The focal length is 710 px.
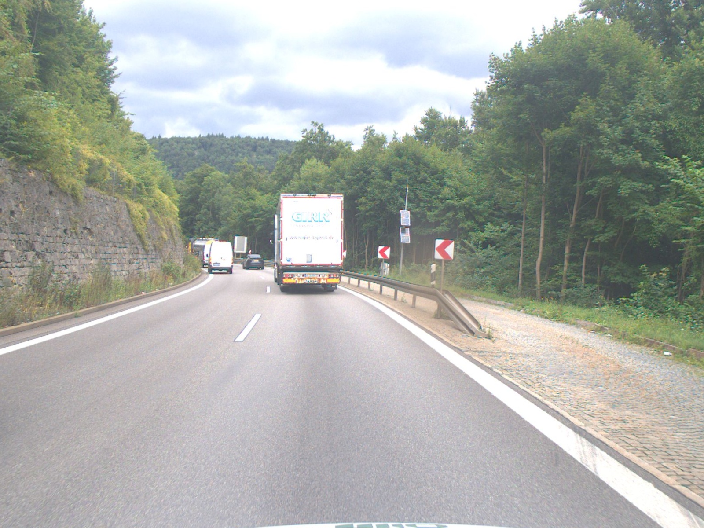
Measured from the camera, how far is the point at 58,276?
20.1 meters

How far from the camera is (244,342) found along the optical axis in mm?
13147

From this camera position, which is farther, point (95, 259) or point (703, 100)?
point (703, 100)

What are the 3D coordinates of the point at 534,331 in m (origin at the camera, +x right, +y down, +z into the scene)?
(4.70, 1.66, 18.31)

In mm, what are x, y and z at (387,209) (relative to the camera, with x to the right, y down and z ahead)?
(3533, -5121, 69527)

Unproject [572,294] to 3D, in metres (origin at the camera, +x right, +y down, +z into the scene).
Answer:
(9.85, 1.28, 31.72)

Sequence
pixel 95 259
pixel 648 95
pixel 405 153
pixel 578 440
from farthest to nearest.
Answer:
pixel 405 153
pixel 648 95
pixel 95 259
pixel 578 440

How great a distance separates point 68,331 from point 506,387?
10.1 meters

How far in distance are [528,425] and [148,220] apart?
1314 inches

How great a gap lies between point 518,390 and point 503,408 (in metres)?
1.00

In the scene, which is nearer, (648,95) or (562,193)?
(648,95)

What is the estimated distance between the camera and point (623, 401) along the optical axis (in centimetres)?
850

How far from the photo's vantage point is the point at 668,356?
1515cm

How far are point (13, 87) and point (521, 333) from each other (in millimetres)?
16194

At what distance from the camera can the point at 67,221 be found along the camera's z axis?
73.3 feet

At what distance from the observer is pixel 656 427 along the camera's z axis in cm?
693

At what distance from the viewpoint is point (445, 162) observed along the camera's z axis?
70.0m

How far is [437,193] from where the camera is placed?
68167mm

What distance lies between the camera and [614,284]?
3283 centimetres

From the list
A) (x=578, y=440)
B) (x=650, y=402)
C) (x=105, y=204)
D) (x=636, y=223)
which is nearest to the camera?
(x=578, y=440)

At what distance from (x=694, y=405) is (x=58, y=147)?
19.4 metres

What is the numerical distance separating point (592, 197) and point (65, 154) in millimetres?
25683

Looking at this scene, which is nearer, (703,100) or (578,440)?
(578,440)
